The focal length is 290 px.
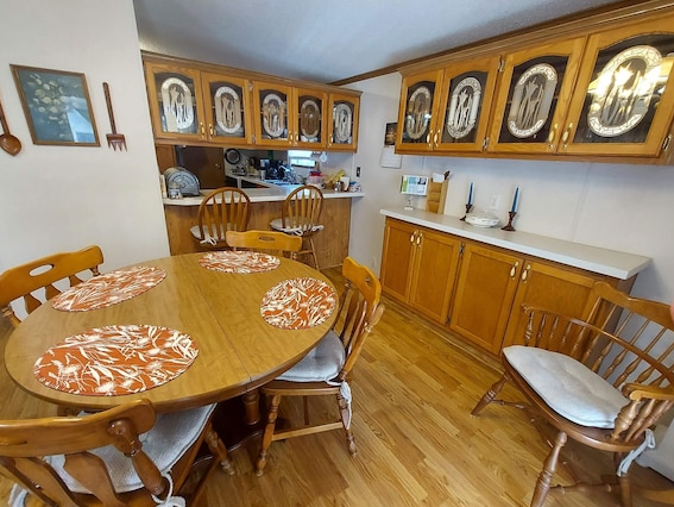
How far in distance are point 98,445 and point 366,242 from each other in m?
3.11

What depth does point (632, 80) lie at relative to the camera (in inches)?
56.2

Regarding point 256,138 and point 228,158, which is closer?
point 256,138

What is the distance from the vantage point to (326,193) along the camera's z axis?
326 cm

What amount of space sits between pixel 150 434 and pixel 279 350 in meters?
0.47

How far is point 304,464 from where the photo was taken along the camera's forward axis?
52.8 inches

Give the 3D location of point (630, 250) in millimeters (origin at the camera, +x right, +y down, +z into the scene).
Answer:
(1673, -14, 1704)

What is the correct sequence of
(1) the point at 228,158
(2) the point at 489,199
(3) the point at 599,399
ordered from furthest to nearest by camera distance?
(1) the point at 228,158 > (2) the point at 489,199 > (3) the point at 599,399

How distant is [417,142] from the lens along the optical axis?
7.94 feet

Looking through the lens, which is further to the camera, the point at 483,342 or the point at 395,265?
the point at 395,265

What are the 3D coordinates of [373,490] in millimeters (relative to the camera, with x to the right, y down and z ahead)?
(158, 1025, 1254)

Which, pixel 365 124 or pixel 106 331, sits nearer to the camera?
pixel 106 331

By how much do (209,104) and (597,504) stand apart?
3.44 meters

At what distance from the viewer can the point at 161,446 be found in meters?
0.86

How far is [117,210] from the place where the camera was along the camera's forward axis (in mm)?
2146

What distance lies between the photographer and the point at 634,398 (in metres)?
0.96

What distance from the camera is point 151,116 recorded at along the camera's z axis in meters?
2.27

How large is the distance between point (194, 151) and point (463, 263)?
200 inches

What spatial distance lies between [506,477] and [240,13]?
309cm

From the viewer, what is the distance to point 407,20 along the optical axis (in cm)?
197

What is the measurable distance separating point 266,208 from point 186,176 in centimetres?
80

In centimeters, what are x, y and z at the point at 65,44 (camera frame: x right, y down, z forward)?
(-165, -126, 178)

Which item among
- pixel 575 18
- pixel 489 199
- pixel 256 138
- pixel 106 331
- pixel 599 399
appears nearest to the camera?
pixel 106 331
